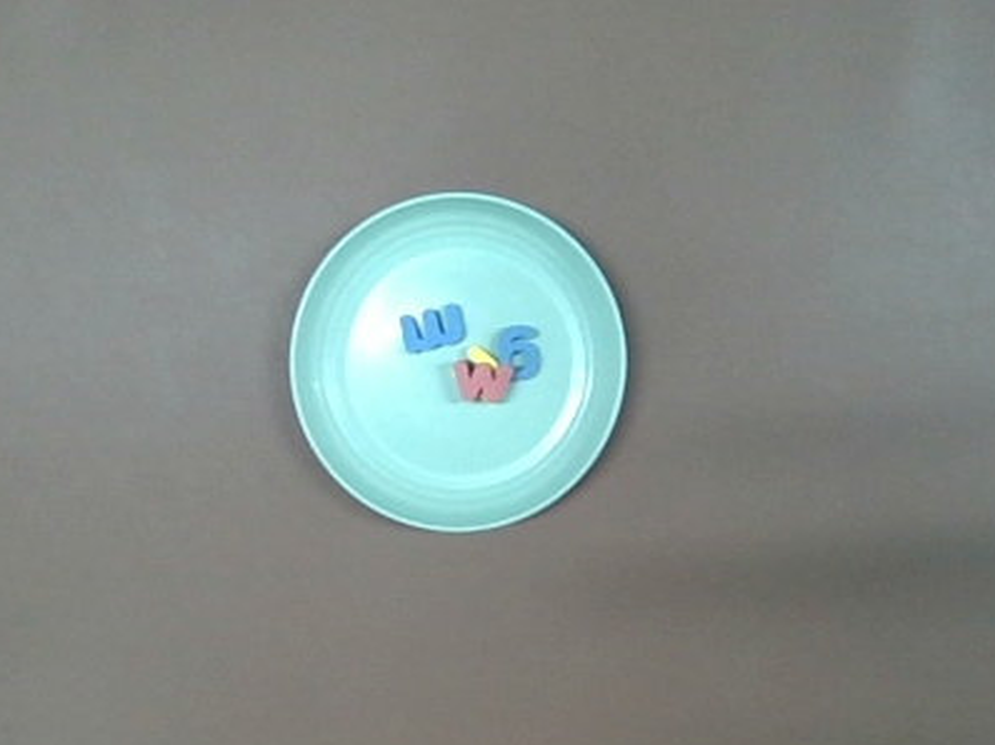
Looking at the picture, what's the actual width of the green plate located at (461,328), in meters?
0.199 m
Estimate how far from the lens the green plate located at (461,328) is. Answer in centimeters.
58.8 cm
